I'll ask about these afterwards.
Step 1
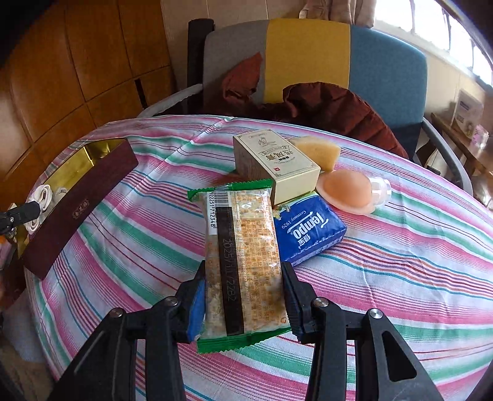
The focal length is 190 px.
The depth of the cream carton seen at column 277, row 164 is 170mm.
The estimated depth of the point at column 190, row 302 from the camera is 79mm.
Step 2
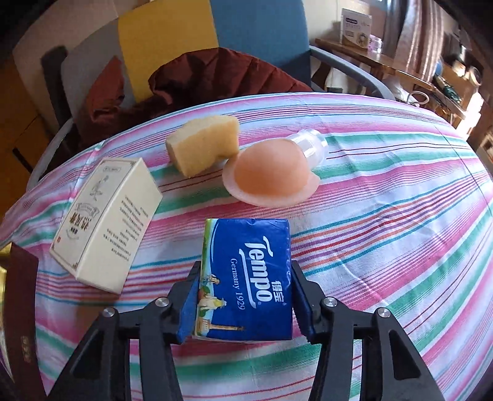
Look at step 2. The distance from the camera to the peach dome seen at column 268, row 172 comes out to 127mm.
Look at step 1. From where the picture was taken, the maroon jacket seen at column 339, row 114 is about 389mm away.
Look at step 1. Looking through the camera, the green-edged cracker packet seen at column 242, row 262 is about 104mm away.
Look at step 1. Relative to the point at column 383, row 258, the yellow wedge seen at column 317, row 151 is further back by 43mm.
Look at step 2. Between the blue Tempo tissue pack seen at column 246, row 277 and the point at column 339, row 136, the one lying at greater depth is the point at column 339, row 136.
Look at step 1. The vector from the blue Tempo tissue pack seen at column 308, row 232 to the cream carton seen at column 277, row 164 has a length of 68mm.
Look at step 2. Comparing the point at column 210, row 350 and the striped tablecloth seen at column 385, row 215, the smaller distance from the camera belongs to the point at column 210, row 350.
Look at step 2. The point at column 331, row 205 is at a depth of 146mm.
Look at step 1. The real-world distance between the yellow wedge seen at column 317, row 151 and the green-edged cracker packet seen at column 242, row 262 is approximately 157mm.
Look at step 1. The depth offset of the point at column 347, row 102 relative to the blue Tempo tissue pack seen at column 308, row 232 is 213mm.
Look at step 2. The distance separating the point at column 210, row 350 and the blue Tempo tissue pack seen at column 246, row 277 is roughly 57mm.
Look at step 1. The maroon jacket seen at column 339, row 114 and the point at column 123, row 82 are 1255mm apart.
